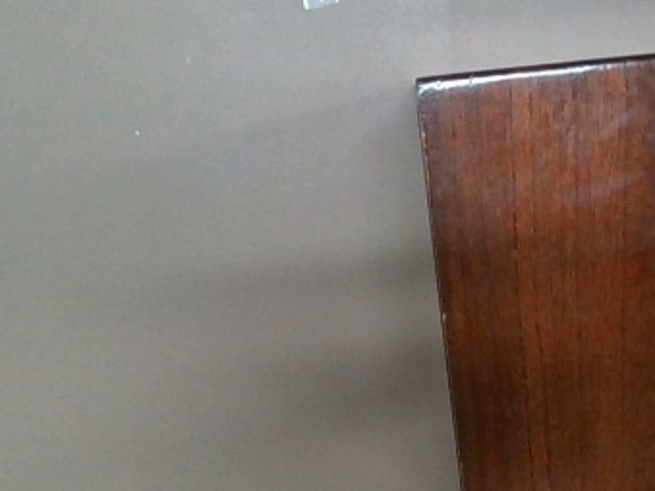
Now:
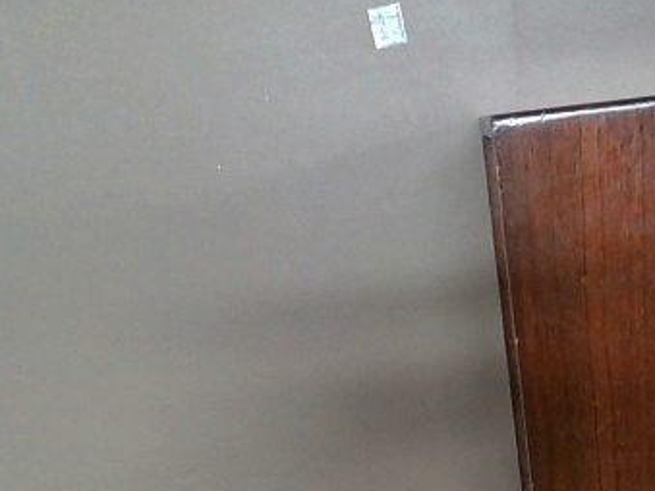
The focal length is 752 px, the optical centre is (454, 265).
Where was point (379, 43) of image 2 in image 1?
[308, 3]
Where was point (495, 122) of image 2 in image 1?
[421, 85]
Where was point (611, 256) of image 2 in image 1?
[543, 228]
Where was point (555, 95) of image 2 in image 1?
[493, 61]
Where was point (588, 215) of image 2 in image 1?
[519, 185]
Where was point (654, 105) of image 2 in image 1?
[587, 70]
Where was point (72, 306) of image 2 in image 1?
out of view
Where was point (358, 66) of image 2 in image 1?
[286, 27]
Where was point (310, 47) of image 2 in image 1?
[234, 5]
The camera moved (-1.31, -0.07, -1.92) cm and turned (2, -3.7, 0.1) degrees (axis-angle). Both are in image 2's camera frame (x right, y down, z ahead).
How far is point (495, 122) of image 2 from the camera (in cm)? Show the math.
In image 1: (421, 85)
Lens distortion: small
Without the rotation = (421, 85) rotated by (-2, 3.7, -0.1) degrees = (469, 113)
Disparity in x = 469 - 495 = -26 px
Pixels from centre = 469 - 454 = 15 px
Depth = (focal length · move right - pixels from centre · move ahead) / disparity = (752 · (-1.31) - 15 · (-1.92)) / (-26) = (-985.12 - (-28.8)) / (-26) = -956.32 / (-26) = 36.8 cm
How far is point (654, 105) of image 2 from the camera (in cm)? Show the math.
In image 1: (587, 70)
Lens distortion: small
Without the rotation = (587, 70) rotated by (-2, 3.7, -0.1) degrees = (636, 95)
Disparity in x = 636 - 654 = -18 px
Pixels from centre = 636 - 454 = 182 px
Depth = (focal length · move right - pixels from centre · move ahead) / disparity = (752 · (-1.31) - 182 · (-1.92)) / (-18) = (-985.12 - (-349.44)) / (-18) = -635.68 / (-18) = 35.3 cm
